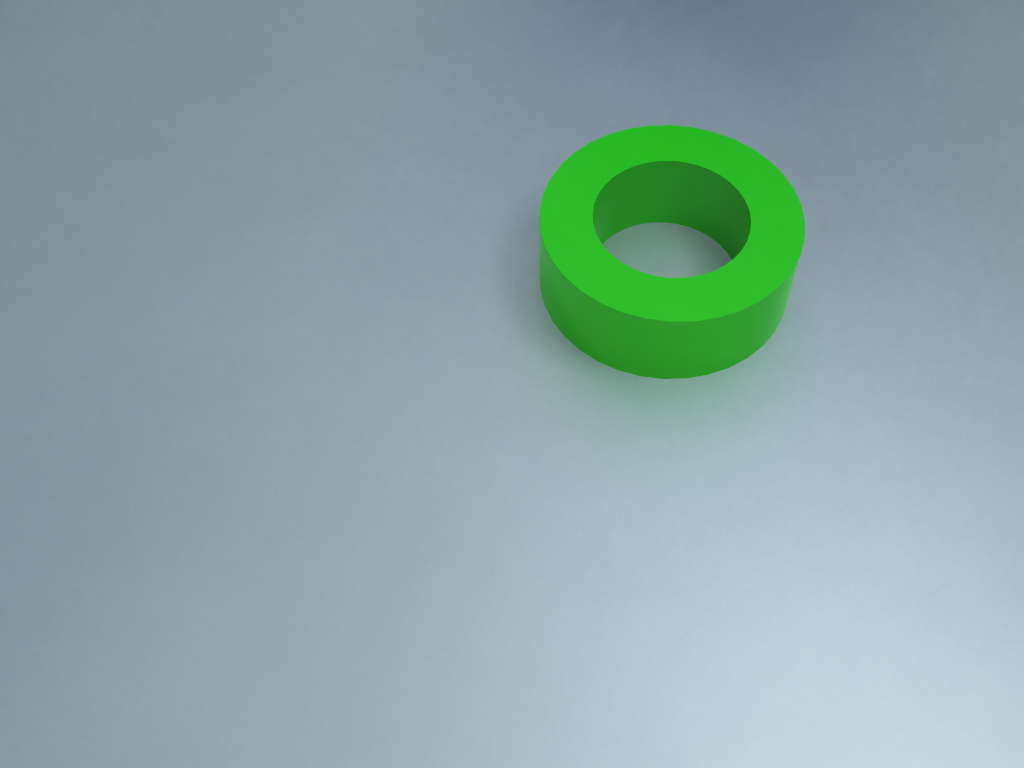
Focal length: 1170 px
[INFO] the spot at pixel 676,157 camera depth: 246 mm
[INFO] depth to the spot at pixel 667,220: 260 mm
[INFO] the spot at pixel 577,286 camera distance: 227 mm
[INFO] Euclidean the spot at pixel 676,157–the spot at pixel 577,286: 41 mm
